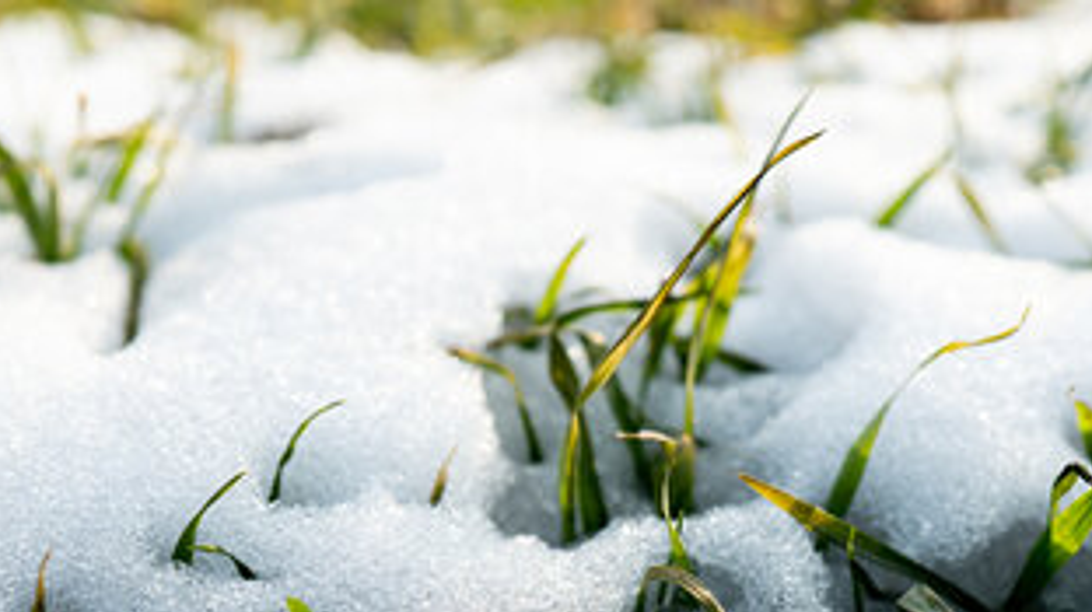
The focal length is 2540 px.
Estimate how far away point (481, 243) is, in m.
0.61
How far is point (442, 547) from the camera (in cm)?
50.2
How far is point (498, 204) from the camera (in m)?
0.63
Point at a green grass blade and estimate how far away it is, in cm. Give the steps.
Location: (729, 278)
Edge pixels: (687, 431), (803, 96)
Span in the image = √((803 − 687)² + (431 − 96)²) = 355 px
Physical span ≈ 8.0 cm
Distance = focal length × physical span ÷ span in the image = 2540 × 8.0 ÷ 355 = 57.2 cm
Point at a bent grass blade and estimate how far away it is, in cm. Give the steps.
Location: (684, 267)
Edge pixels: (579, 403), (810, 134)
Span in the image = √((810 − 579)² + (403 − 134)²) = 355 px
Physical span ≈ 7.1 cm
Distance = focal length × physical span ÷ span in the image = 2540 × 7.1 ÷ 355 = 50.8 cm
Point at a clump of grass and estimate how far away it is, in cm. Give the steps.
Location: (614, 358)
Edge pixels: (561, 536), (813, 134)
Span in the image = √((813 − 561)² + (536 − 134)²) = 474 px
Physical span ≈ 9.9 cm
Distance = focal length × physical span ÷ span in the image = 2540 × 9.9 ÷ 474 = 53.1 cm
